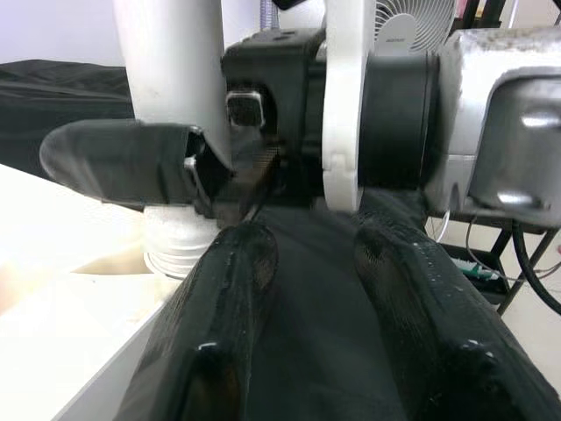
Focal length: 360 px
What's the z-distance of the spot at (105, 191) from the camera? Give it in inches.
approximately 4.2 inches
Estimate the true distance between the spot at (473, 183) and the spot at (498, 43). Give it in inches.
approximately 1.4 inches
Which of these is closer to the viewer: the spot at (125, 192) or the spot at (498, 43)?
the spot at (498, 43)
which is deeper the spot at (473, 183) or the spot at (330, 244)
the spot at (330, 244)
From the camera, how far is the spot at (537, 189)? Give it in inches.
approximately 3.5 inches
